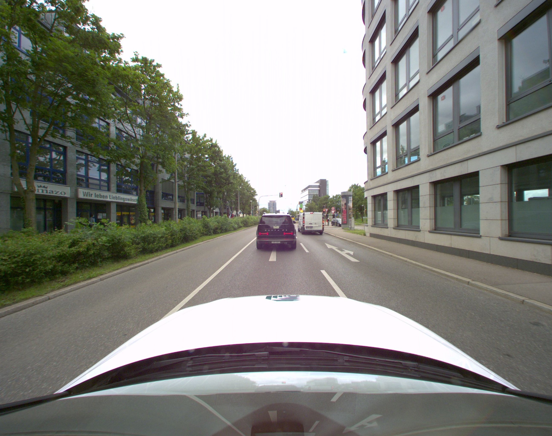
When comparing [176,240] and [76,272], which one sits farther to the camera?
[176,240]

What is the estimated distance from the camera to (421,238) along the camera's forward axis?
9032 millimetres

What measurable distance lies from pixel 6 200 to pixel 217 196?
2395 cm

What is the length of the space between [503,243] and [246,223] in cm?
2802

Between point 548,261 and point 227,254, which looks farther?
point 227,254

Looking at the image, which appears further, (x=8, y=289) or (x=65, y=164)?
(x=65, y=164)

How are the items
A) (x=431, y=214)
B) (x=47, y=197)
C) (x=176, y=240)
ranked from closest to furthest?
(x=431, y=214), (x=176, y=240), (x=47, y=197)

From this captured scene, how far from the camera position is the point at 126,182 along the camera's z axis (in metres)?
22.5

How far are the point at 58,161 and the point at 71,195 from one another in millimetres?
2747

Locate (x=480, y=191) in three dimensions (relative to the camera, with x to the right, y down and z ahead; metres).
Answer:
(6.16, -0.78, 6.35)

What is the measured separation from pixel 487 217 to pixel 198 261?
367 inches

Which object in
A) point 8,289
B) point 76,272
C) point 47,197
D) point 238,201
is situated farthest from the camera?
point 238,201

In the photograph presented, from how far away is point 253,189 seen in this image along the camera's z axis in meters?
73.8

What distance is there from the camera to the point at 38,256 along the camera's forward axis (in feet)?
15.1

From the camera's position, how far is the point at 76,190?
51.1 feet

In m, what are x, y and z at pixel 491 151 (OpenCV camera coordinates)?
(6.11, -1.87, 5.95)

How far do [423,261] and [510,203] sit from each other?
2686 mm

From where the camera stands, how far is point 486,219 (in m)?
6.17

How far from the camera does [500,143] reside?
577 cm

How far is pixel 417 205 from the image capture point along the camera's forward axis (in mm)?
9677

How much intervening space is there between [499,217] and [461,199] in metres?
1.59

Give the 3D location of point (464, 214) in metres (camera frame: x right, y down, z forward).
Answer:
(6.41, -0.06, 7.17)

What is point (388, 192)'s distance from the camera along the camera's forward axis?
1165 cm
